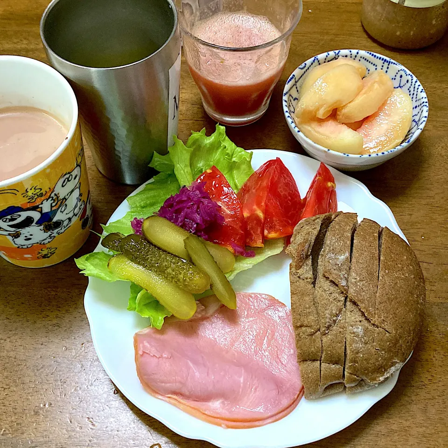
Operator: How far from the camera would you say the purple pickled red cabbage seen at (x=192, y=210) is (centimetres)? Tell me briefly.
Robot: The depth is 48.8 centimetres.
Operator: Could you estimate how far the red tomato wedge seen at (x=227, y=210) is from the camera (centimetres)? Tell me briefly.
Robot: 50.2 centimetres from the camera.
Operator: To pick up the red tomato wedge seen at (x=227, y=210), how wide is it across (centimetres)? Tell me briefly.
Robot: Around 3.1 centimetres across.
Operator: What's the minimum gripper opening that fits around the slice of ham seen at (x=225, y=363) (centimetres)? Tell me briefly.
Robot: Around 10.5 centimetres across.
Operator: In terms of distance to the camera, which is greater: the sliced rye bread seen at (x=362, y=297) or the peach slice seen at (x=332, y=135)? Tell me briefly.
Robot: The peach slice is deeper.
